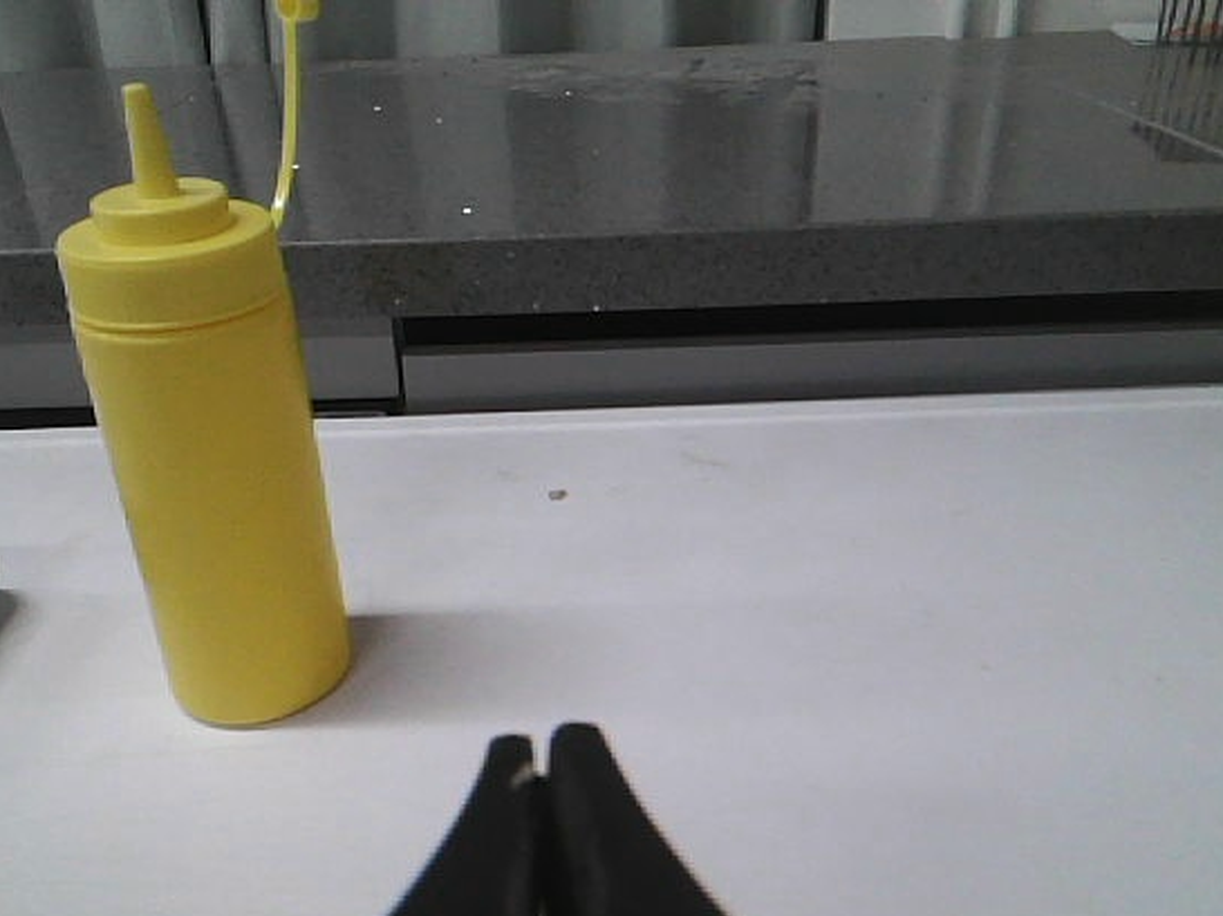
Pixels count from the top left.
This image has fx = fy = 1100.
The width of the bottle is 60mm.
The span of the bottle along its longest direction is 199mm.
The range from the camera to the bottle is 298mm.
